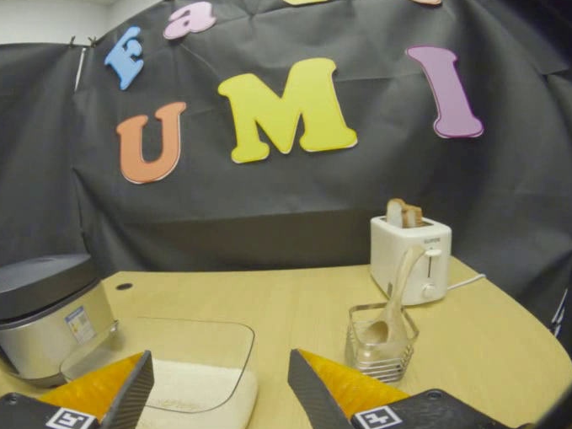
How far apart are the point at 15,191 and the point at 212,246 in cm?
84.4

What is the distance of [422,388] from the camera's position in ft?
0.844

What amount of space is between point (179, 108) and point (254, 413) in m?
0.937

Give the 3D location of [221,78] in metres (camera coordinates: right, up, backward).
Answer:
(-0.165, 0.491, -0.766)

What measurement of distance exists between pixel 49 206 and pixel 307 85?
1.063 m

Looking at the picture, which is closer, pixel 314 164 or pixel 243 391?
pixel 243 391

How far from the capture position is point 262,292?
651 mm

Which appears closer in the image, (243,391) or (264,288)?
(243,391)

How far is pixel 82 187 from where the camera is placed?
3.081 ft

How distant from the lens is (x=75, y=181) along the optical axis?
0.936 m

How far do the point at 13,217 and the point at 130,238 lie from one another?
20.77 inches

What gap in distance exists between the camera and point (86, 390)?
0.065m

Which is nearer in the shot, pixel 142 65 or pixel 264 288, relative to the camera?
pixel 264 288

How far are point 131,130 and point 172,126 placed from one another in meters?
0.188

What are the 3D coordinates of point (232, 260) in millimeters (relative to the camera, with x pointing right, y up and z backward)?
(-167, -163, -850)

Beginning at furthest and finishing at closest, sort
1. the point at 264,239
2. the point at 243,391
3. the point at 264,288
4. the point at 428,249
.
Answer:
1. the point at 264,239
2. the point at 264,288
3. the point at 428,249
4. the point at 243,391

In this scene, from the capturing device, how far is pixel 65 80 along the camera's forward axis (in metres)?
0.754

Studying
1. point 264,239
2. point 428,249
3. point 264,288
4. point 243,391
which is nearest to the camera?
point 243,391

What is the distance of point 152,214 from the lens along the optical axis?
88.0cm

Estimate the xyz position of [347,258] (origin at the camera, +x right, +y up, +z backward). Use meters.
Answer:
(0.179, -0.133, -0.771)

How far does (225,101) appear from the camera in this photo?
2.556ft

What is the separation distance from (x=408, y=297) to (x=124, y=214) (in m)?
0.953

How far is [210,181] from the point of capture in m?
0.820
